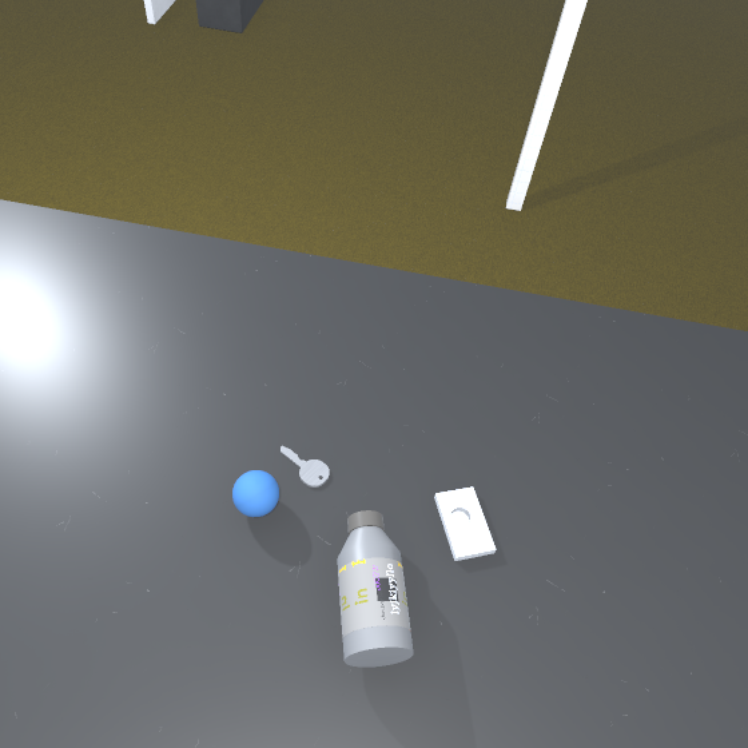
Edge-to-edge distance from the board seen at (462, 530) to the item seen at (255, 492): 139 millimeters
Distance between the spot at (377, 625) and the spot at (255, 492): 148 millimeters
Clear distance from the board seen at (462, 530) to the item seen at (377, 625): 52 millimeters
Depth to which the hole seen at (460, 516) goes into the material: 7 millimeters
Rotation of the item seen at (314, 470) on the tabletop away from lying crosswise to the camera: 39 deg
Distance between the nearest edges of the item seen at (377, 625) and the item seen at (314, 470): 53 millimeters
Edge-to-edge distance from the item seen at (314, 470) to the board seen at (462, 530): 98 millimeters
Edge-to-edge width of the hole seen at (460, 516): 18 millimeters
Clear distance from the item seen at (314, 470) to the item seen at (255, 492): 28 millimeters
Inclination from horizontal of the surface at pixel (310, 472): 0 deg
